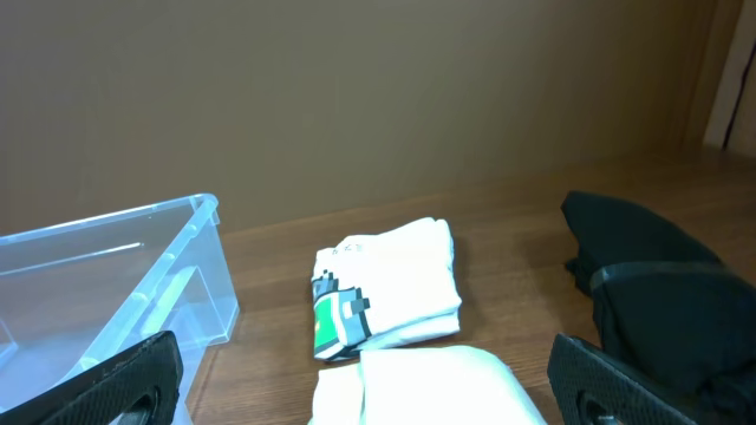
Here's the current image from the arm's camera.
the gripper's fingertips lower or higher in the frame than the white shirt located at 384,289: lower
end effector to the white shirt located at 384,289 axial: 0.233 metres
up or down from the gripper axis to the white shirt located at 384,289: down
